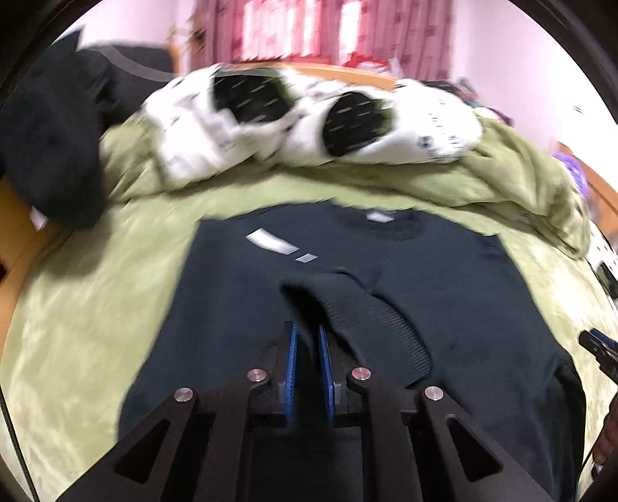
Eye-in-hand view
Check if pixel (x=436, y=394) is closer to camera than the pale logo near (x=272, y=241). Reply YES or NO. Answer: YES
Check if the sweater near (x=443, y=278) is closer to camera than pixel (x=200, y=368). Reply YES or NO. Answer: NO
Check if pixel (x=424, y=204) is closer to camera than pixel (x=470, y=337). Reply YES or NO. Answer: NO
Given 70 cm, is pixel (x=228, y=102) nearer the camera than that? Reply YES or NO. Answer: YES
